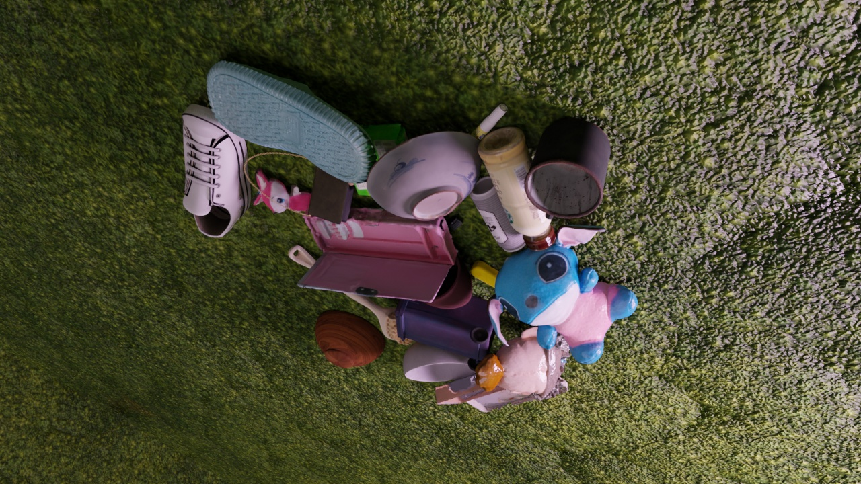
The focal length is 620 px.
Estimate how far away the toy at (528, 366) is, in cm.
99.7
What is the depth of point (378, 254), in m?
0.850
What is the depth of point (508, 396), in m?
1.117
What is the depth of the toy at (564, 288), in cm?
85.6
